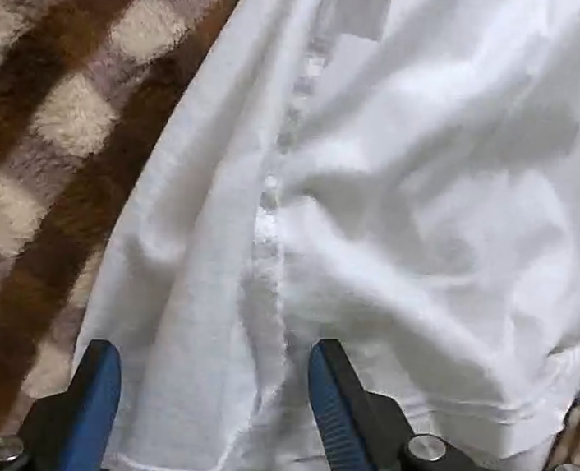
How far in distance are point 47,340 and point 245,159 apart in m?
0.069

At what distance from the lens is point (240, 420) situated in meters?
0.125

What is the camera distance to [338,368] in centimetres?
11.3

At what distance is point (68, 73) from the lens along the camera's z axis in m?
0.111

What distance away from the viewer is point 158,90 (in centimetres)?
12.1

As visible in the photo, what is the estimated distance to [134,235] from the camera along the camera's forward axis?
0.116 m

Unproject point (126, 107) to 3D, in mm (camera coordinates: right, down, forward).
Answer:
(-41, -32, 119)

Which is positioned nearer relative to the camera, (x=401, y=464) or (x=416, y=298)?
(x=401, y=464)

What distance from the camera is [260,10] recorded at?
4.47 inches

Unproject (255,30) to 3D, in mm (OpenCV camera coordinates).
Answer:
(-7, -49, 114)

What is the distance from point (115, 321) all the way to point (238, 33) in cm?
7.8

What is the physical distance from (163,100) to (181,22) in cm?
2.2

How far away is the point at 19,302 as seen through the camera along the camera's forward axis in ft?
0.373

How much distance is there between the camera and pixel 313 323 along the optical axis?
13.4 cm

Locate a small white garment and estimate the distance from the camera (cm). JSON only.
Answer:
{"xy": [435, 122], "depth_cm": 13.1}

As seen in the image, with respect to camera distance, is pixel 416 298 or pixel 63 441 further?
pixel 416 298

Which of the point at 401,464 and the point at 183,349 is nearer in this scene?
the point at 401,464

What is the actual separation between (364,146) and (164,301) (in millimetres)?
63
